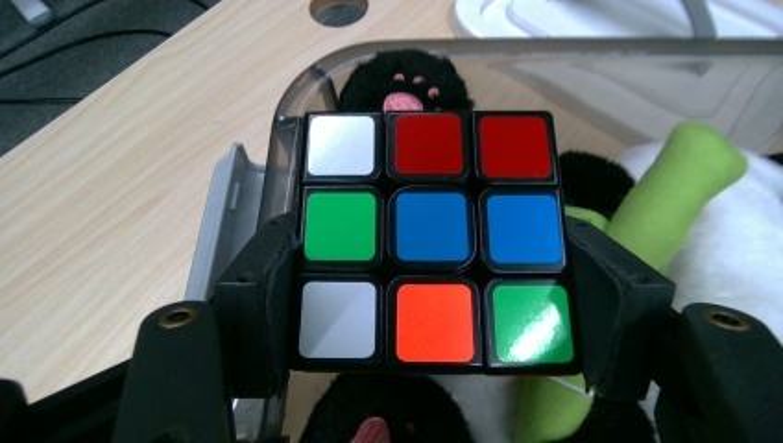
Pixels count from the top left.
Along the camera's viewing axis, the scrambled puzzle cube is 9 cm out.
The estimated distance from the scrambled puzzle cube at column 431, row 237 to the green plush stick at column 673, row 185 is 7 cm.
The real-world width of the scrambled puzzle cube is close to 6 cm.
